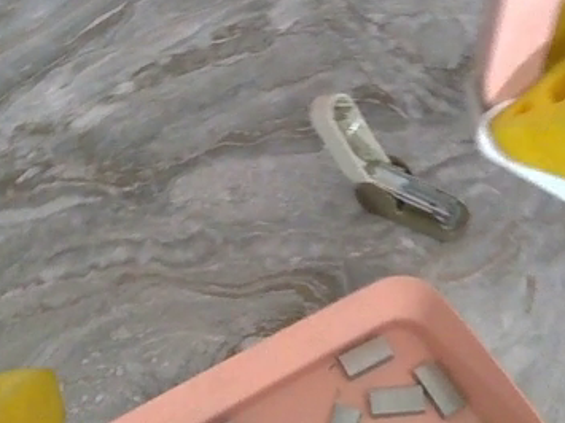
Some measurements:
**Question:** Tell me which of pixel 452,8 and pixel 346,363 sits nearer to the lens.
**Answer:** pixel 346,363

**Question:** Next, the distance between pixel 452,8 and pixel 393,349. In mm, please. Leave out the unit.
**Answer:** 295

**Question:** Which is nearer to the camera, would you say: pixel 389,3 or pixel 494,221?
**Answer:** pixel 494,221

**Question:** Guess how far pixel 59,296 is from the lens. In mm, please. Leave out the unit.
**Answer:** 363

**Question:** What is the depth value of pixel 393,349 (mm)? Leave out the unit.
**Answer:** 321

